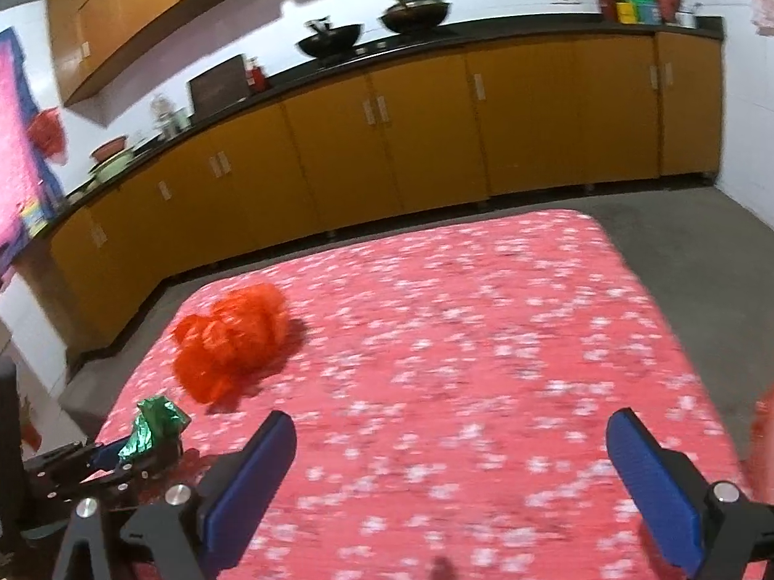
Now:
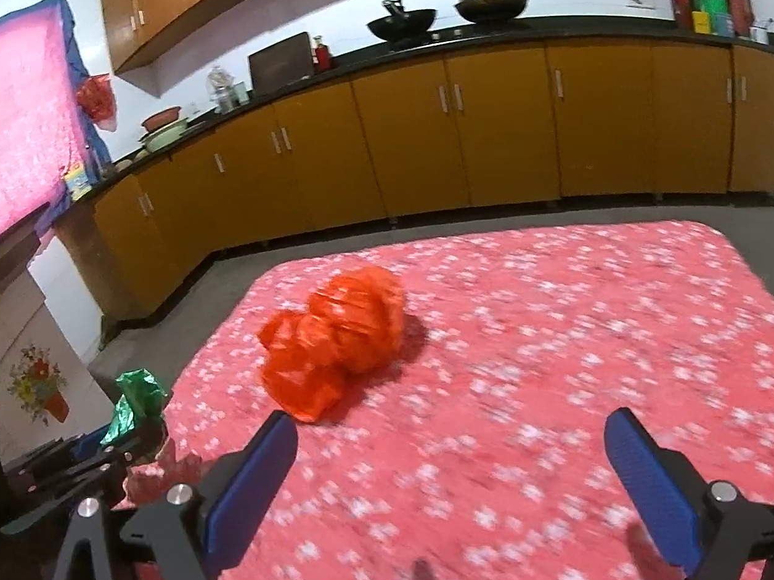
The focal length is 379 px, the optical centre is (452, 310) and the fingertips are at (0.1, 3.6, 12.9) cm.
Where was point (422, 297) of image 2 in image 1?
[302, 303]
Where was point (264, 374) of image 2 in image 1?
[177, 374]
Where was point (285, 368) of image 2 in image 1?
[191, 367]
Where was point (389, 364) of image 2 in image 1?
[268, 360]
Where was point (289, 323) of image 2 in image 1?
[194, 328]
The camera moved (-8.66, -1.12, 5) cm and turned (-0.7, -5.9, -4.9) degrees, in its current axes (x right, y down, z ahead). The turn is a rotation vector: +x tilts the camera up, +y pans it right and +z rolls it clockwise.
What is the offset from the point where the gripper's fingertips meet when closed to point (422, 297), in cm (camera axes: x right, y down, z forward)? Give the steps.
Match in image 1: (302, 303)
Lens distortion: too large to triangulate
Depth ≈ 32.8 cm
Right of the camera = (x − centre x) × depth ÷ focal length = (422 − 452) × 32.8 ÷ 379 = -2.6 cm
Down from the camera = (y − centre y) × depth ÷ focal length = (297 − 310) × 32.8 ÷ 379 = -1.1 cm
From the fingertips = (right, down, depth) − fingertips = (-2.6, -1.1, 32.8) − (0.1, 3.6, 12.9) = (-2.7, -4.7, 19.9) cm
Between the fingers? no
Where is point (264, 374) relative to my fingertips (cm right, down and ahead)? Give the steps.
Match in image 1: (177, 374)
Lens distortion: too large to triangulate
Depth ≈ 22.4 cm
Right of the camera ≈ -12.4 cm
Down from the camera ≈ 4.2 cm
From the fingertips = (right, down, depth) − fingertips = (-12.4, 4.2, 22.4) − (0.1, 3.6, 12.9) = (-12.5, 0.6, 9.5) cm
Between the fingers? no
